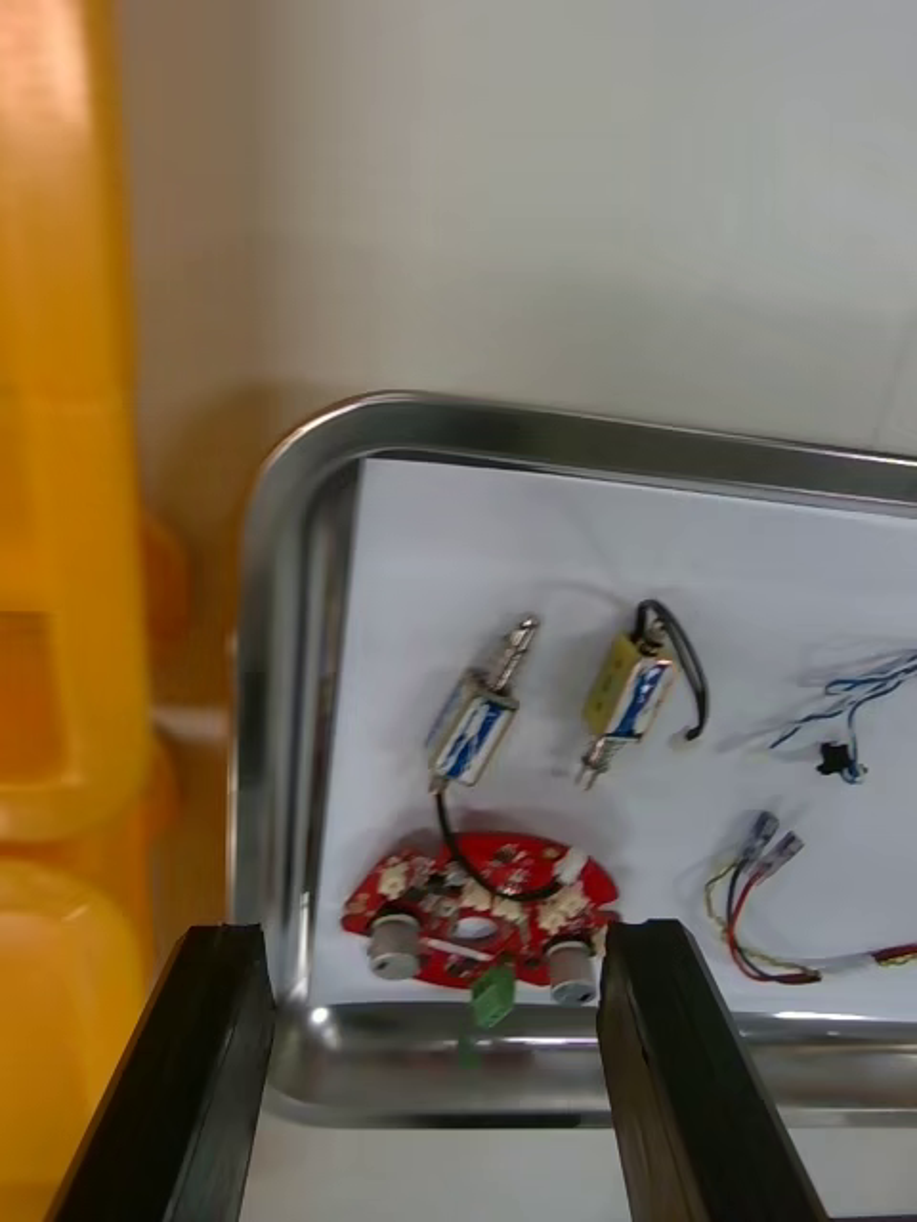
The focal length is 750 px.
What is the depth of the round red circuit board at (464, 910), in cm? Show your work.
Physical size ≈ 9.2 cm
Opposite edges: (344, 910), (612, 910)
Size in pixels = 612 − 344 = 268 px
Depth = focal length × physical size / size in pixels = 750 × 9.2 / 268 = 25.7 cm
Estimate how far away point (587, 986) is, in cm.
25.2
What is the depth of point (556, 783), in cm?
24.4
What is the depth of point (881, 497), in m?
0.181
